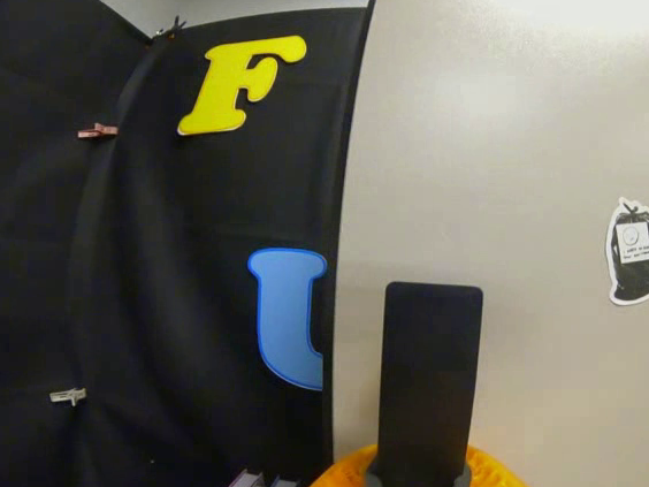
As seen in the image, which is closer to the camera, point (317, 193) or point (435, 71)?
point (435, 71)

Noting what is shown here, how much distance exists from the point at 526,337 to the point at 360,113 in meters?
0.147

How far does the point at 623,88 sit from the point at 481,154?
0.103 m

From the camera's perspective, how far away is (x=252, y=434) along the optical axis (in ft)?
2.188

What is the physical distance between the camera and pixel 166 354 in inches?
29.41

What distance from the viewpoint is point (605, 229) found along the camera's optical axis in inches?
5.30

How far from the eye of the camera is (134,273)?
2.622 feet

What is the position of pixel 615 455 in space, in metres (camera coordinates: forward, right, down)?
(0.113, 0.141, 0.123)

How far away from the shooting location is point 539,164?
149mm

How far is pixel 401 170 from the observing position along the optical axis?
0.168m

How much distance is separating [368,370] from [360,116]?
13.7 cm

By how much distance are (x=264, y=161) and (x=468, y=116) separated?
2.121 feet

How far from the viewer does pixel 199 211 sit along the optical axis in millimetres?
788

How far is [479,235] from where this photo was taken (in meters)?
0.153

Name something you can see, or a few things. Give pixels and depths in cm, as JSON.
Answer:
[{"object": "door", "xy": [575, 200], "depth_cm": 14.1}]

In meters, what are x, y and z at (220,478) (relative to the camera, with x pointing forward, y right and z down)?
(0.659, -0.279, 0.577)

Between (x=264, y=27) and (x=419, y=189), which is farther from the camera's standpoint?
(x=264, y=27)

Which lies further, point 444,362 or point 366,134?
point 366,134
